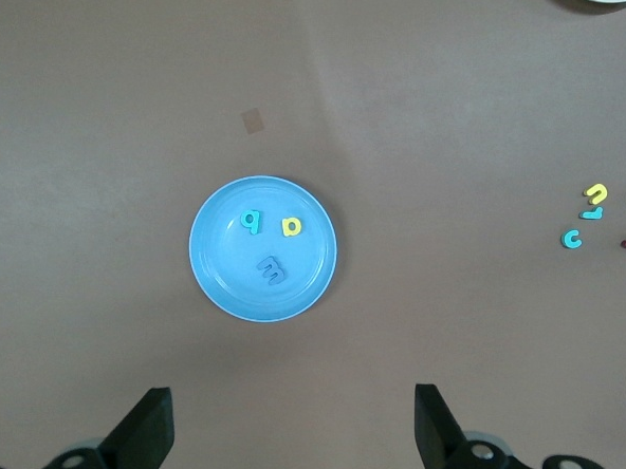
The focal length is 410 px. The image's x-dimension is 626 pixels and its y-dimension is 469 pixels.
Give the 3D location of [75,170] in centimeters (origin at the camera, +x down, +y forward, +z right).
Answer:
(-8.8, 57.0, -32.8)

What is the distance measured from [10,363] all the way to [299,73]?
59.4 centimetres

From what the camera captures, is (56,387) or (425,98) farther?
(56,387)

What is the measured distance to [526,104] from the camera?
0.536 meters

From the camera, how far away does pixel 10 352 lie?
60.6 centimetres

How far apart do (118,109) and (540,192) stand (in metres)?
0.584

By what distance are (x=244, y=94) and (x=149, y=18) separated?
0.518 feet

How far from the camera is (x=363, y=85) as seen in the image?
1.777 feet

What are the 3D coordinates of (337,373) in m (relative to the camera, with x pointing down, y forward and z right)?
(0.202, 0.590, 0.036)

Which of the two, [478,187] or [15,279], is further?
[15,279]

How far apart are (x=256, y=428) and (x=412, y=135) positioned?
478 millimetres

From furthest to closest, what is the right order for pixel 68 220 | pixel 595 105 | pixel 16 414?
pixel 16 414, pixel 68 220, pixel 595 105

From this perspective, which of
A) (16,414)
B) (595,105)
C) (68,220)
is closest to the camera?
(595,105)

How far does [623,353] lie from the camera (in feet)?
1.868

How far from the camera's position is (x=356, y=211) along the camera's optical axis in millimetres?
562

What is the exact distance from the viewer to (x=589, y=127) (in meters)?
0.536

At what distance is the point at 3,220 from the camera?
58.2cm

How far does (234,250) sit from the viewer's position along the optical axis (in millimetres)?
570

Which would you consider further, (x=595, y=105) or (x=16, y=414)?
(x=16, y=414)

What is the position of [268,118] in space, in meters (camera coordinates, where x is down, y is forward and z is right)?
(-0.155, 0.552, -0.060)

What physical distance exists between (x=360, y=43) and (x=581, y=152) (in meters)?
0.330

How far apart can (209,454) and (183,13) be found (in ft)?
2.059

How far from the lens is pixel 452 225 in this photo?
559 millimetres
